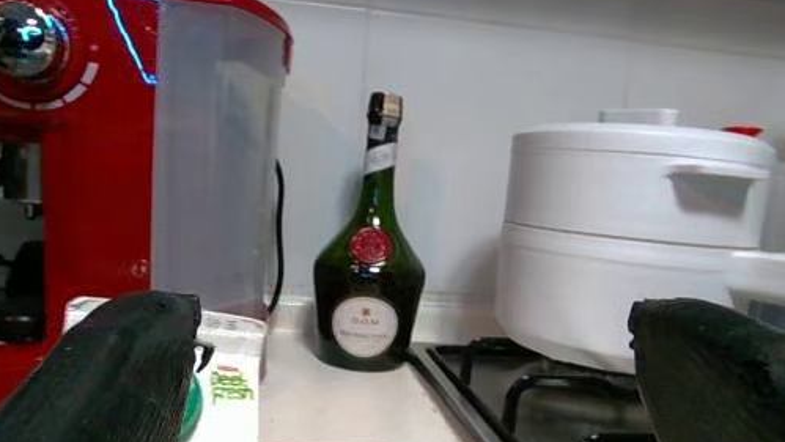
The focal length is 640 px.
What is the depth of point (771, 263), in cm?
41.5
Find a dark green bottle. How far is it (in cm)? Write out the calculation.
Pixel: (367, 274)
Edges: (369, 98), (369, 370)
Size in the image = 370 - 98 = 272 px
Physical size ≈ 23.3 cm
Depth = focal length × physical size / size in the image = 640 × 23.3 / 272 = 54.8 cm
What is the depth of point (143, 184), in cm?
39.2
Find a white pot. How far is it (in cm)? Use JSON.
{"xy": [567, 287], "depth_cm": 44.5}
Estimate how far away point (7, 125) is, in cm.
39.3
